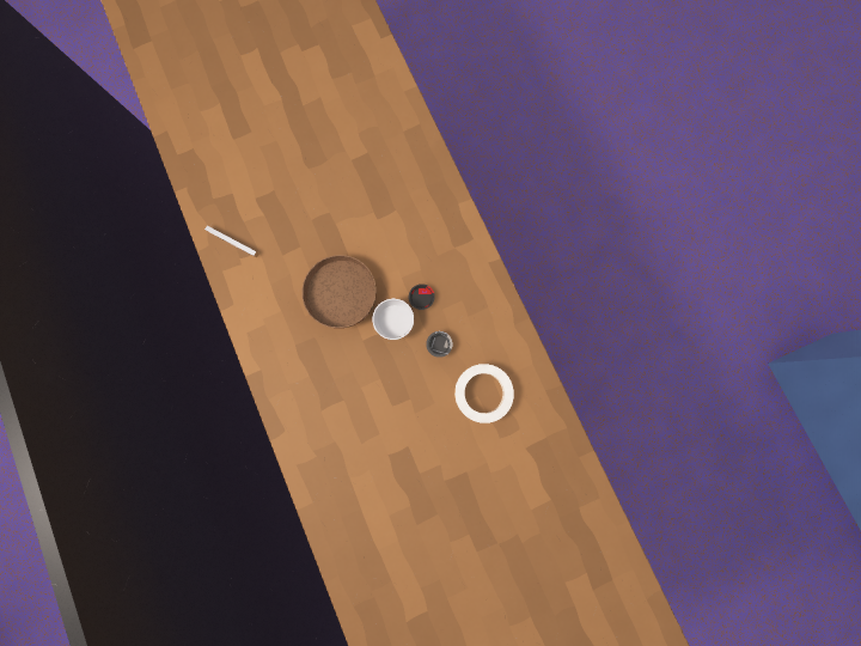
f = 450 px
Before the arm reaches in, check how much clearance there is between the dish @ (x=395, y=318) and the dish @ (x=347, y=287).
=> About 0.9 centimetres
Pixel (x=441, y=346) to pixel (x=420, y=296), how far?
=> About 11.0 centimetres
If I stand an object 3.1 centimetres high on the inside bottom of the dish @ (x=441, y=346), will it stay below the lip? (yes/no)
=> No
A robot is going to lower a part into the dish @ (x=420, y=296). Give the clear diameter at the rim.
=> About 4.7 centimetres
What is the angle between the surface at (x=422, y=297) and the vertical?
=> About 89°
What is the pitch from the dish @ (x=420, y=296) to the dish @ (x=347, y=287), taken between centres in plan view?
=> About 16.2 centimetres
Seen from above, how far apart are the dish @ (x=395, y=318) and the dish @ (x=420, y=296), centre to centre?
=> About 7.2 centimetres
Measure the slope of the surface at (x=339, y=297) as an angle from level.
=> About 0°
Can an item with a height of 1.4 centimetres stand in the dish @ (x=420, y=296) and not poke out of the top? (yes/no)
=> No
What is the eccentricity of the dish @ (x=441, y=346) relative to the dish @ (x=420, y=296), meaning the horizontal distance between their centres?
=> About 10.2 centimetres
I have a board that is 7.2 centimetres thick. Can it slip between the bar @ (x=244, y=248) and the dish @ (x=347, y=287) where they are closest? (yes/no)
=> Yes
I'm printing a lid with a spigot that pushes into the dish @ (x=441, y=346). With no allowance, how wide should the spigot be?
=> About 4.2 centimetres
